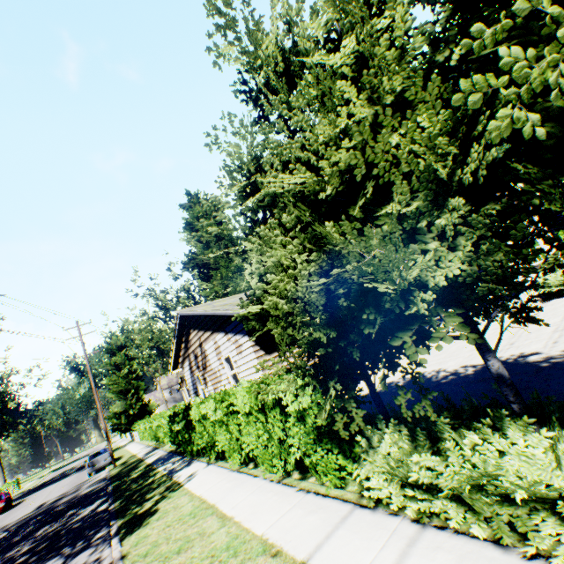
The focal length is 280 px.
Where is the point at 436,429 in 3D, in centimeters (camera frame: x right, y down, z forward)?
(202, 193, 369)

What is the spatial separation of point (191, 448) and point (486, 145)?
585 inches

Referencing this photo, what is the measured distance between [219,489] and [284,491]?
2686 mm

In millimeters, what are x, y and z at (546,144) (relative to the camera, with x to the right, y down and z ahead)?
(2206, -1149, 2350)

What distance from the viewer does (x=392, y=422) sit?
4.19 m

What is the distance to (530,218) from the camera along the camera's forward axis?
201 cm

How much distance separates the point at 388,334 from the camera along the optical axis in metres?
3.25

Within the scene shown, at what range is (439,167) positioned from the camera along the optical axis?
2611mm

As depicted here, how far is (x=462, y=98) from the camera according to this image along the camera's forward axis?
1401mm

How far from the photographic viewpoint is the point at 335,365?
4.16m

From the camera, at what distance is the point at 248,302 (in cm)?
512

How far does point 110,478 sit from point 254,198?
20460 millimetres

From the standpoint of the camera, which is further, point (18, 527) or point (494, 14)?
point (18, 527)

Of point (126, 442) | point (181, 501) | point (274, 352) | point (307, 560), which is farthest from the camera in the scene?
point (126, 442)

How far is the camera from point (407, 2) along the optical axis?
8.26ft

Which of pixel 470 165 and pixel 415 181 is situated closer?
pixel 470 165

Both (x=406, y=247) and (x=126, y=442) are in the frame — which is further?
(x=126, y=442)

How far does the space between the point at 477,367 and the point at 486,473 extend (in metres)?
6.33

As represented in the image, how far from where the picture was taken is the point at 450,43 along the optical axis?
2473mm

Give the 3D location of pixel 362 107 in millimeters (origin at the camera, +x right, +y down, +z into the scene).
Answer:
(880, -1909, 3078)

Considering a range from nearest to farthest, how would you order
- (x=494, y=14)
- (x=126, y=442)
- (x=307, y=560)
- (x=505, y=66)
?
1. (x=505, y=66)
2. (x=494, y=14)
3. (x=307, y=560)
4. (x=126, y=442)

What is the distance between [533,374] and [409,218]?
6.12 metres

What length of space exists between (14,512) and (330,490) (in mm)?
31525
